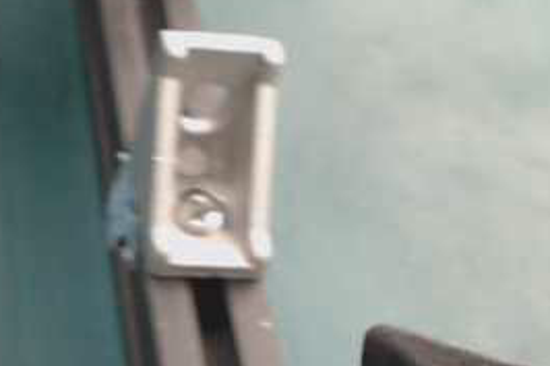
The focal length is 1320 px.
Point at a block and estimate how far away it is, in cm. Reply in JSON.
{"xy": [205, 154], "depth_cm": 21.8}
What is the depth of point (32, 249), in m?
0.255
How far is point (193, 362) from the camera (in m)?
0.196
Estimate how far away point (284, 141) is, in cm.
29.4
